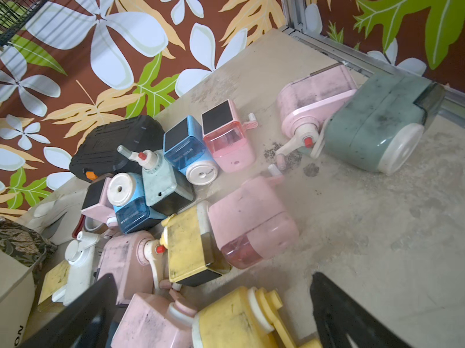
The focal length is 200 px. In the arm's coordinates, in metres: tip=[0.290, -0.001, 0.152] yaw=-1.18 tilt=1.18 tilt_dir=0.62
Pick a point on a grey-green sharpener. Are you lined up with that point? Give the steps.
Grey-green sharpener: pixel (372, 129)
Spot straight below the gripper: (272, 307)
Error right in the picture ≈ 0.122 m
Error up in the picture ≈ 0.126 m
Picture right, in the arm's axes = (cos(yaw), sin(yaw)) = (cos(-1.18), sin(-1.18)) = (0.381, -0.925)
Picture up, in the arm's axes = (-sin(yaw), cos(yaw)) = (0.925, 0.381)
Move = error right · picture right + error up · picture up = 0.122 · (0.381, -0.925) + 0.126 · (0.925, 0.381) = (0.163, -0.065) m
New position = tip + move = (0.290, -0.001) + (0.163, -0.065) = (0.453, -0.066) m
Distance to move = √(0.163² + (-0.065)²) = 0.175 m
Lined up (within 0.02 m)? 0.175 ≥ 0.02, so no
